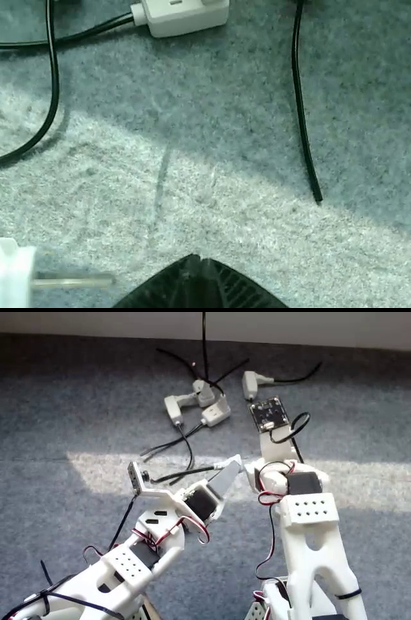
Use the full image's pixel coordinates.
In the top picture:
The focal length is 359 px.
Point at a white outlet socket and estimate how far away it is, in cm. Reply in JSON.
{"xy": [179, 14], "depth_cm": 20.6}
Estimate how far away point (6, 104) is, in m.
0.203
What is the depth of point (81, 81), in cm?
21.1
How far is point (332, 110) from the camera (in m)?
0.230
